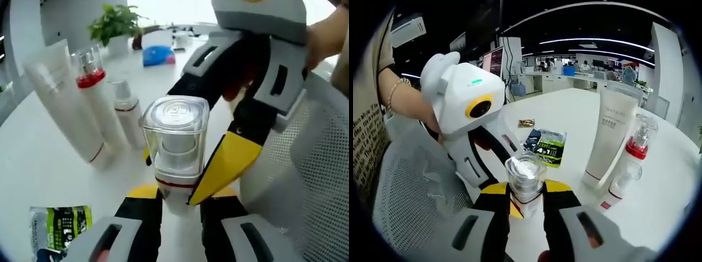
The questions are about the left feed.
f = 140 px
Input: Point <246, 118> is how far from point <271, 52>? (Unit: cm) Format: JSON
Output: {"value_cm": 5.4}
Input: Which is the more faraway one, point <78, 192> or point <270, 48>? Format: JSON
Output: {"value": "point <78, 192>"}
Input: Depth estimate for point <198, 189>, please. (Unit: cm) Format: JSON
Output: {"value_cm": 7.1}
